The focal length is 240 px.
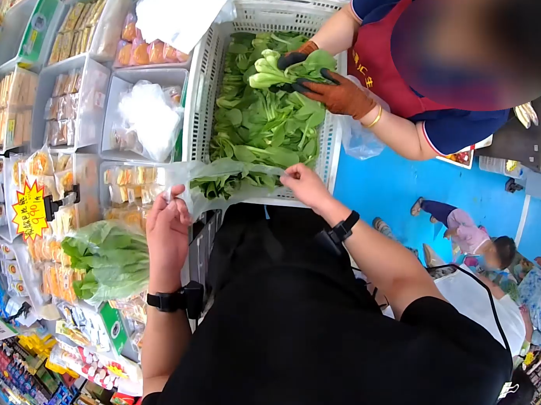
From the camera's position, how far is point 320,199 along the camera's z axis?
0.511 meters

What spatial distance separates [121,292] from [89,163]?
16.80 inches

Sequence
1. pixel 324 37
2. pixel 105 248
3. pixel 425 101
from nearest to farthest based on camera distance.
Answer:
pixel 425 101 → pixel 324 37 → pixel 105 248

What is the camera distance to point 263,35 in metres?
0.695

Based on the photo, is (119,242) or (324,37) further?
(119,242)

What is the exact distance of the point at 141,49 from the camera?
571mm

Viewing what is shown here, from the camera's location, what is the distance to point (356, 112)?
0.427 m

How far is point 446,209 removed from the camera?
1359 mm

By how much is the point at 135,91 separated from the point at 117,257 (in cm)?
48.3

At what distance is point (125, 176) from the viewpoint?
0.692 m

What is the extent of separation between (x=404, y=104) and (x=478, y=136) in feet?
0.615

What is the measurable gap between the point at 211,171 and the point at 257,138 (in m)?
0.310

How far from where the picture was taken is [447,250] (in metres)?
1.561

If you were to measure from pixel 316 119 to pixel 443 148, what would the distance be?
0.425 metres

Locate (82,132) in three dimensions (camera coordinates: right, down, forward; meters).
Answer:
(-0.595, -0.220, 0.556)

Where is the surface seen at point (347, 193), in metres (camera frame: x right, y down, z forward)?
(0.531, -0.061, 1.596)

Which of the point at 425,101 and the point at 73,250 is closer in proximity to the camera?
the point at 425,101

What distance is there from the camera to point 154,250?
1.156 feet

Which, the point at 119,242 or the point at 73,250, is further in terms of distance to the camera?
the point at 119,242

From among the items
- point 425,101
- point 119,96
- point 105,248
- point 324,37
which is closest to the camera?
point 425,101

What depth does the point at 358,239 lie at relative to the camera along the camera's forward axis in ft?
1.526

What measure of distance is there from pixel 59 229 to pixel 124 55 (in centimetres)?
59.6

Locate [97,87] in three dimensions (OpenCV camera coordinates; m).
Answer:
(-0.549, -0.362, 0.542)
